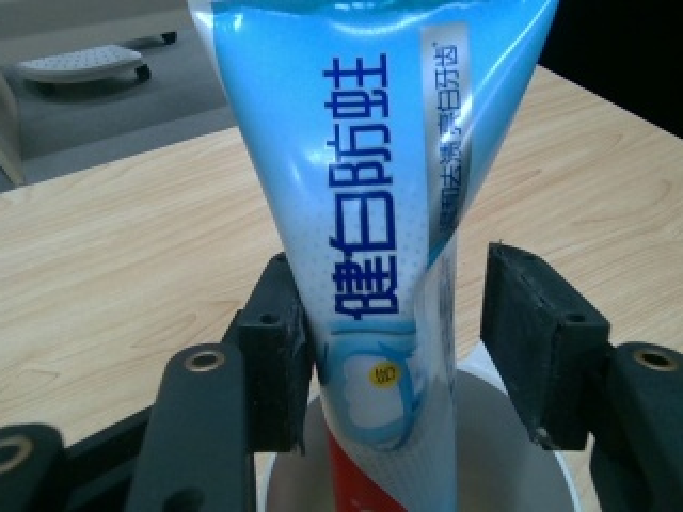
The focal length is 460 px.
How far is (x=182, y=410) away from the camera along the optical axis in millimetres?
57

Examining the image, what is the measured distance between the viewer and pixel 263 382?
2.93 inches

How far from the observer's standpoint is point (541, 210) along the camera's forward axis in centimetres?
32.2

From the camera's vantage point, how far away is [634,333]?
249mm

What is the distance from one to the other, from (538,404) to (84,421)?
227mm

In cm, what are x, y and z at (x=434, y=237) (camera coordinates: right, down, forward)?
(1.5, -0.3, 7.5)

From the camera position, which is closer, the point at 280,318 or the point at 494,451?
the point at 280,318

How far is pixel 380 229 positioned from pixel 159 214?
29.6 cm

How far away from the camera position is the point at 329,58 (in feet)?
0.24

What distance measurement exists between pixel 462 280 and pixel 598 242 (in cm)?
10.0

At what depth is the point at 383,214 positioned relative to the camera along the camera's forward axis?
73 mm

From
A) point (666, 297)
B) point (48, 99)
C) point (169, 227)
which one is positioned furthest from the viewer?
point (48, 99)

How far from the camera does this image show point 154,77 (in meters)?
1.87

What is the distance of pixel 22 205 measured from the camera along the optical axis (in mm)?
348

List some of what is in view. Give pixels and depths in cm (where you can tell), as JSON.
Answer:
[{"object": "desk", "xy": [62, 289], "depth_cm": 28.9}, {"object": "white cup", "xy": [532, 453]}, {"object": "blue toothpaste tube", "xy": [387, 246], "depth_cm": 7.4}]

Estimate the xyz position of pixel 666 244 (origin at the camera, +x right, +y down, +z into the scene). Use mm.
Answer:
(213, -8, 295)

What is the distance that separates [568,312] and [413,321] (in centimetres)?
2.5

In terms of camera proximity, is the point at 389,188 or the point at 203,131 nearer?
the point at 389,188
